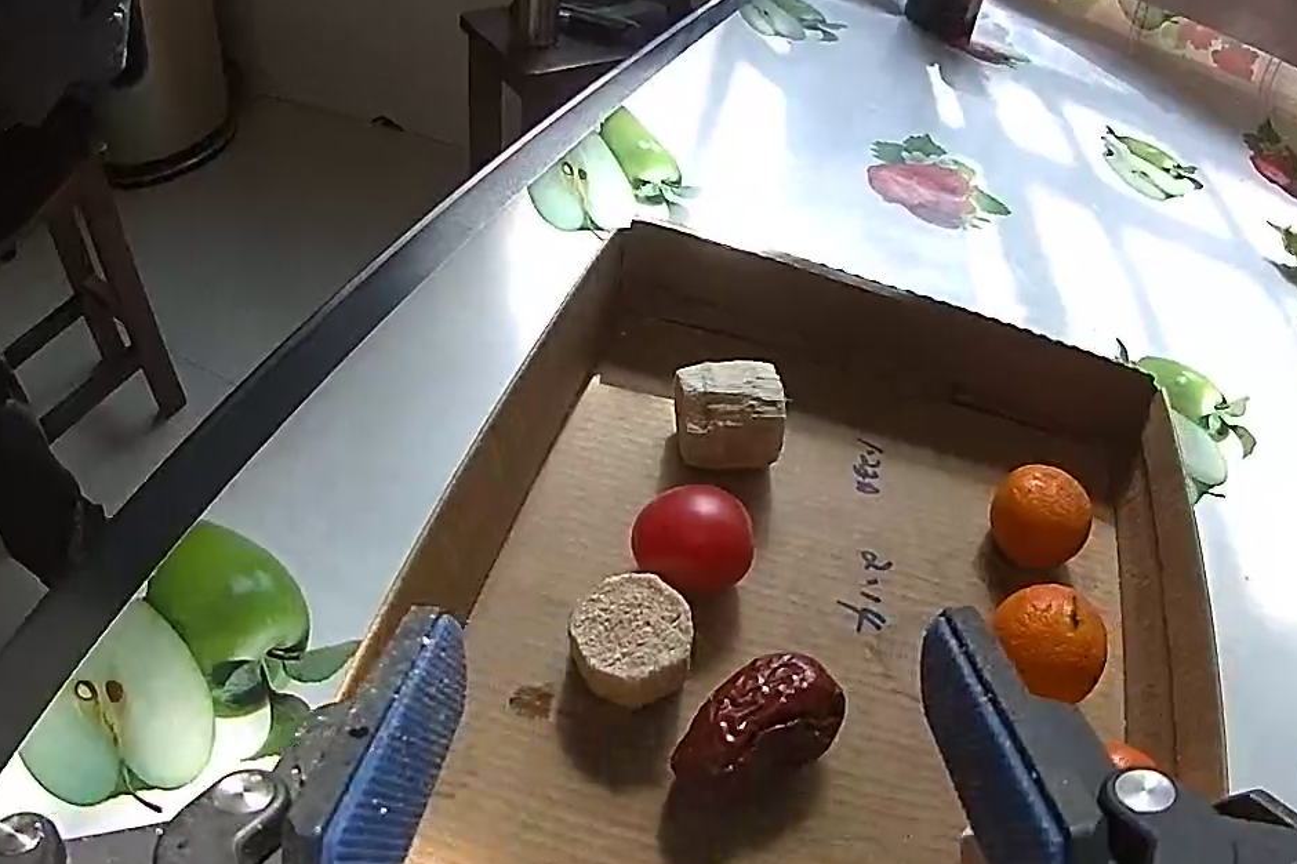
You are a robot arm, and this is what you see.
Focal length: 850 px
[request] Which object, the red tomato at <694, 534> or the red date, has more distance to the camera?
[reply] The red tomato
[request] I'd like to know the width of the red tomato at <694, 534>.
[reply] 0.032m
